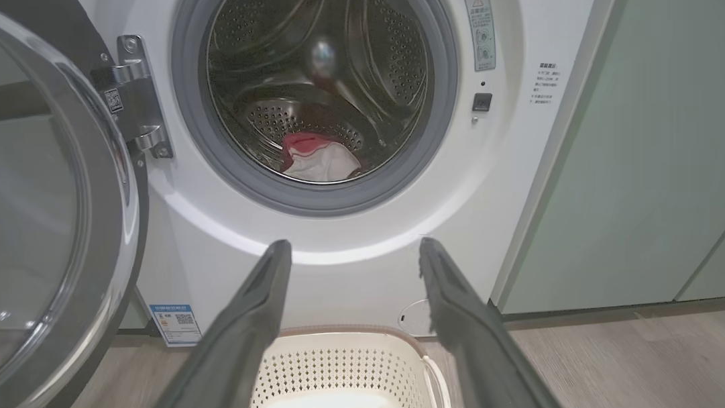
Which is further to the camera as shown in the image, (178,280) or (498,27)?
(178,280)

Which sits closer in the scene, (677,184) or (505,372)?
(505,372)

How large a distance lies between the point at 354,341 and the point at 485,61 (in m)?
0.445

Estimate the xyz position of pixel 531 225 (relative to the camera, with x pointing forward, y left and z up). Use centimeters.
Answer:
(52.6, -27.3, -3.4)

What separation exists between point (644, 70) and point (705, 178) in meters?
0.257

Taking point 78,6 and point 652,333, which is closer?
point 78,6

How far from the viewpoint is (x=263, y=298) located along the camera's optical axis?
3.37 inches

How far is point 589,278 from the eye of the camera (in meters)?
0.602

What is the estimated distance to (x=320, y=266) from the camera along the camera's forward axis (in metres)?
0.519

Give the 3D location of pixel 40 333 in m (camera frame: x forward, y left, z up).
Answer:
(0.250, 0.258, -0.104)

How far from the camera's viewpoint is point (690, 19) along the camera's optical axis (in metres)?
0.365

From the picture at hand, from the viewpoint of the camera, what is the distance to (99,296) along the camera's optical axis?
25.2 cm

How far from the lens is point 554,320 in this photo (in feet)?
2.381

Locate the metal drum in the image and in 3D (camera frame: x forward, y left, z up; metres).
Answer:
[312,65], at (0.688, 0.103, 0.289)

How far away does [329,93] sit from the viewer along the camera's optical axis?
2.389 feet

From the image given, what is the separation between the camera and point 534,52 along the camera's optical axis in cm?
36.3

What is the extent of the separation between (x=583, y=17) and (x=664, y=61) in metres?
0.143

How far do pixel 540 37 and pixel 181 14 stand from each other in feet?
1.256
